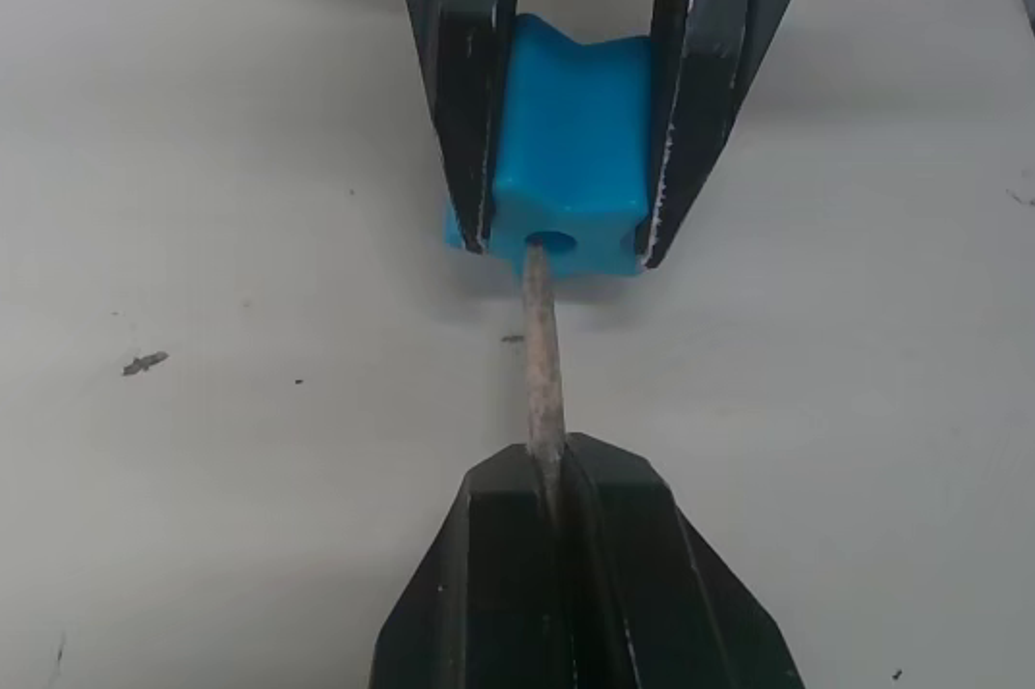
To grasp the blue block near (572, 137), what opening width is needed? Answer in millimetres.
20
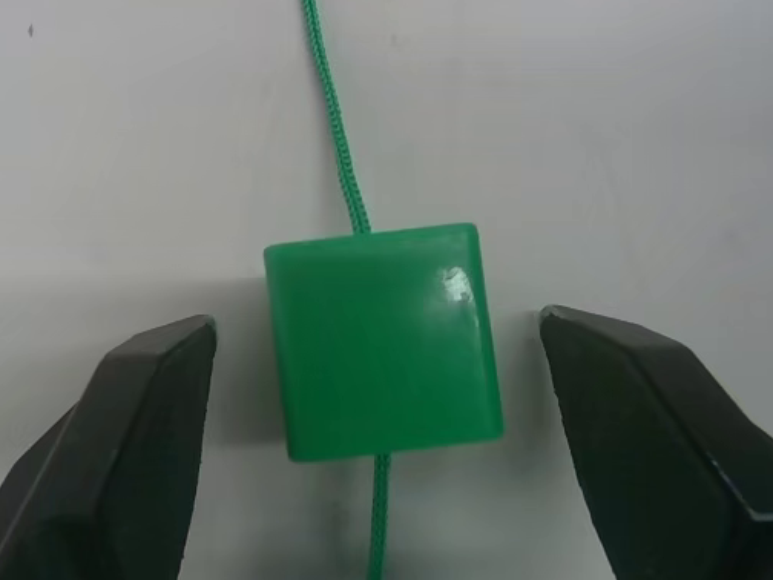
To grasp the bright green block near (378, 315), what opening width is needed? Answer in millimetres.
29
